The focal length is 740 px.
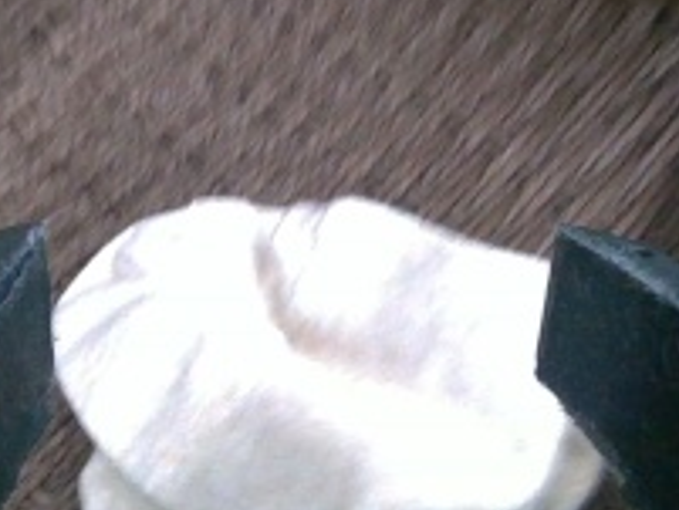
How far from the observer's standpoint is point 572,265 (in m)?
0.096

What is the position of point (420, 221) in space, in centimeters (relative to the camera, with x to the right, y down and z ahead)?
(2.1, -0.9, 20.5)

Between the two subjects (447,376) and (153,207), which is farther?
(153,207)

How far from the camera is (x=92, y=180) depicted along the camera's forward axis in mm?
206

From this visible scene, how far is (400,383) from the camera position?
0.600 ft

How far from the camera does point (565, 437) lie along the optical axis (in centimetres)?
17.6

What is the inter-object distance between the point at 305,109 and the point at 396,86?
27mm

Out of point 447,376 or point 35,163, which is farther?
point 35,163

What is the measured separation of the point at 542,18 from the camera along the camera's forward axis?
224mm

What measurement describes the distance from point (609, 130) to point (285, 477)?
12.9 cm

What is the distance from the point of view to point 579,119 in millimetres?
214

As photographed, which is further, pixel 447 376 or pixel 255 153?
pixel 255 153

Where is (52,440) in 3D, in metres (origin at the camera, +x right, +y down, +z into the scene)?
(-0.075, 0.049, 0.186)

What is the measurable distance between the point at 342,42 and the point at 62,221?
0.099m

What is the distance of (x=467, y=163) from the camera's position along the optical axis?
21.1 centimetres

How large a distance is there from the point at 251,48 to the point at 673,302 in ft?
0.544

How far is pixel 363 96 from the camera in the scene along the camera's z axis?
21.6cm
